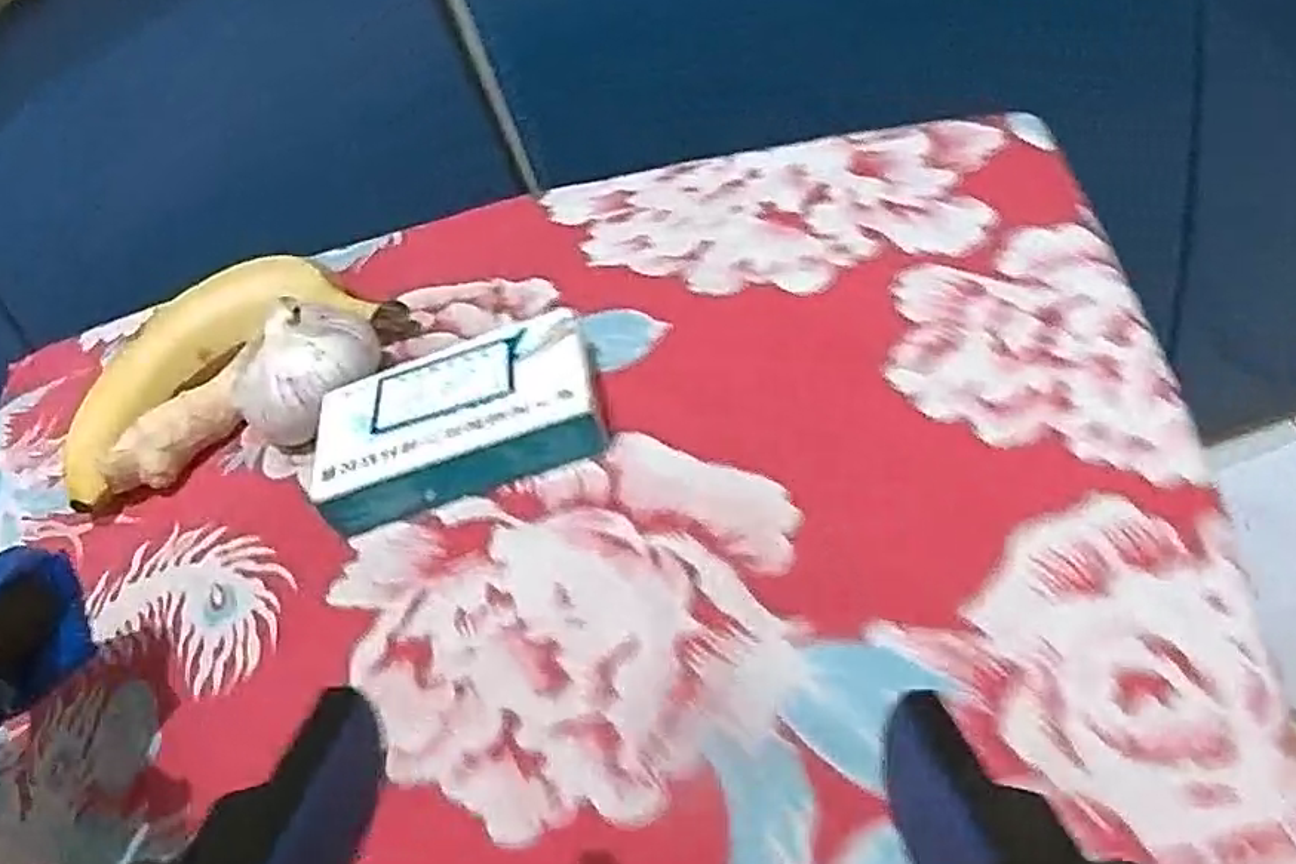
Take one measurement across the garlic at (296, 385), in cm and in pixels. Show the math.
Real size ≈ 5.4 cm
Opposite edges: (264, 442), (341, 310)
Size in the image = √((341 − 264)² + (442 − 310)²) = 153 px
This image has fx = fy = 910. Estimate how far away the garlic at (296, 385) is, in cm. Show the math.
Depth = focal length × real size / size in the image = 910 × 5.4 / 153 = 32.1 cm
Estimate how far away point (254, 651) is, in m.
0.254
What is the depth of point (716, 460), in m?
0.253
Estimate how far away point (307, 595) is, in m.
0.264
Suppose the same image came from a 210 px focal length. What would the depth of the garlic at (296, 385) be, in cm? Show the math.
Depth = focal length × real size / size in the image = 210 × 5.4 / 153 = 7.4 cm
